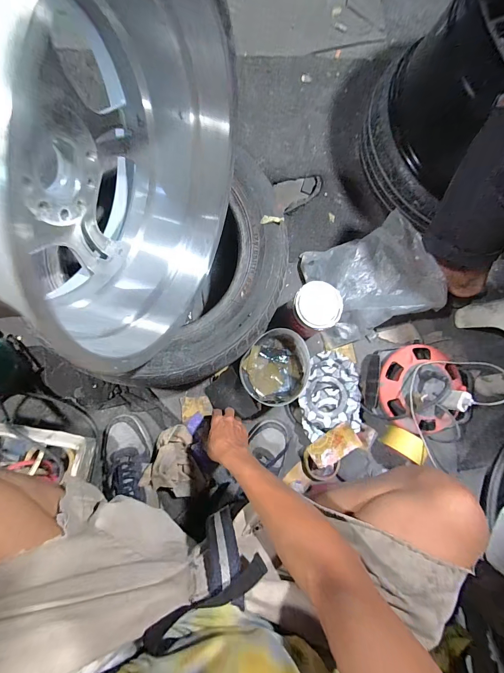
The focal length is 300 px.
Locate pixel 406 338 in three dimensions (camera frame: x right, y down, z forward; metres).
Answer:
(0.393, 0.004, 0.767)

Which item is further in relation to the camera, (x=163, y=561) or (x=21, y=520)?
(x=163, y=561)

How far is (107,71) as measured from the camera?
0.475 meters

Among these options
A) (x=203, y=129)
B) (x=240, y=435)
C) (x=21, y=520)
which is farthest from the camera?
(x=240, y=435)

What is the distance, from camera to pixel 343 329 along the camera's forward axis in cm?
74.0

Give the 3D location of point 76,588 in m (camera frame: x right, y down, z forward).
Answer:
(-0.181, 0.260, 0.313)

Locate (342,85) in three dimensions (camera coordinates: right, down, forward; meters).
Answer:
(0.253, -0.704, 0.850)

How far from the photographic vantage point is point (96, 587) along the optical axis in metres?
0.321

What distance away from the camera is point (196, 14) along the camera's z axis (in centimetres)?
35.5

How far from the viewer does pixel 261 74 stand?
2.687ft

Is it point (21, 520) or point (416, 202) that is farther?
point (416, 202)

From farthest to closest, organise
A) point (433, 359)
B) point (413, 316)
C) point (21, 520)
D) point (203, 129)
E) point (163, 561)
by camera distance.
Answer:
point (413, 316), point (433, 359), point (203, 129), point (163, 561), point (21, 520)

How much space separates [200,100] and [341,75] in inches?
24.74

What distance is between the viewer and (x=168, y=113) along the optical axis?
0.498 m

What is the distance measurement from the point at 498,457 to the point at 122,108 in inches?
43.47

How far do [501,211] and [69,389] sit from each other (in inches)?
36.07

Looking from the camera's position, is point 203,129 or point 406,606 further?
point 203,129

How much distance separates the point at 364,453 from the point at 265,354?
0.344 m

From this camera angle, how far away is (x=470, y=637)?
0.515 m

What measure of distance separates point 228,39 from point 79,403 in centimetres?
69.4

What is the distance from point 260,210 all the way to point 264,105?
0.424m

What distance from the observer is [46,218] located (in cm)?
41.0

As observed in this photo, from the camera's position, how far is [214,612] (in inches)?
12.90
